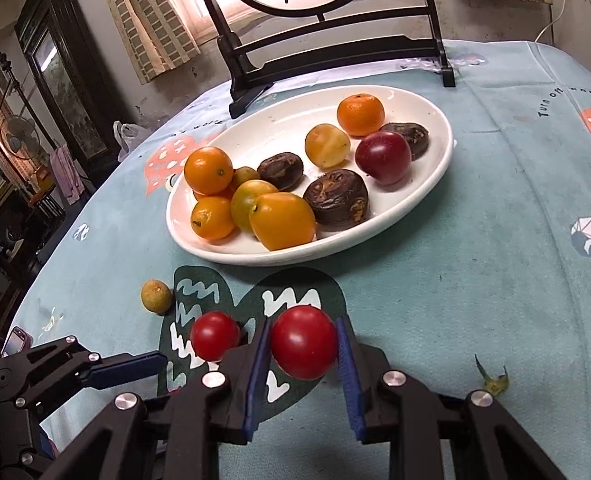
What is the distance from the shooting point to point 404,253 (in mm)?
170

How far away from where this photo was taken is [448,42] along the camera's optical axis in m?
0.41

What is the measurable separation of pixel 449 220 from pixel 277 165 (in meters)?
0.14

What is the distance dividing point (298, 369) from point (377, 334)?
55 millimetres

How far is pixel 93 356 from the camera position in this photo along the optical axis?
0.451ft

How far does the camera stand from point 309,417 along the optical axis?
0.413 feet

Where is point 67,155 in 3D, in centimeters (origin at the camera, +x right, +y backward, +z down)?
(-149.7, -142.0, -56.5)

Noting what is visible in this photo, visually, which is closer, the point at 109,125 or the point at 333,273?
the point at 333,273

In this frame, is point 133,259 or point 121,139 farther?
point 121,139

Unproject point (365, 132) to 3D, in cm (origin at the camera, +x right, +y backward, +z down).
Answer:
(6.5, -25.6, -10.1)

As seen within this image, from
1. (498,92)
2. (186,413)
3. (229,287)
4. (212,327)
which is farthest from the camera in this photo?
(498,92)

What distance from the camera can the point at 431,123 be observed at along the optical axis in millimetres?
216

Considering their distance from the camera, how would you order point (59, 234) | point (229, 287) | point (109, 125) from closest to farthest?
1. point (229, 287)
2. point (109, 125)
3. point (59, 234)

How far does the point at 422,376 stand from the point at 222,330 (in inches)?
4.27

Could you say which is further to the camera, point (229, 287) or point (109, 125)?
point (109, 125)

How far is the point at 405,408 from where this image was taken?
0.06m

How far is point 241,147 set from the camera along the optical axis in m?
0.33

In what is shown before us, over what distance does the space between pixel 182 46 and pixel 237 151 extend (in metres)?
1.01

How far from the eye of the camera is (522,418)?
0.08 metres

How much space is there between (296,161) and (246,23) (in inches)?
41.69

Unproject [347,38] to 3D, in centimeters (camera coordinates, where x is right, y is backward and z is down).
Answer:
(18.1, -86.1, -73.1)

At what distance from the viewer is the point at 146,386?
0.17 meters

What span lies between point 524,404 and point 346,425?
0.09 m
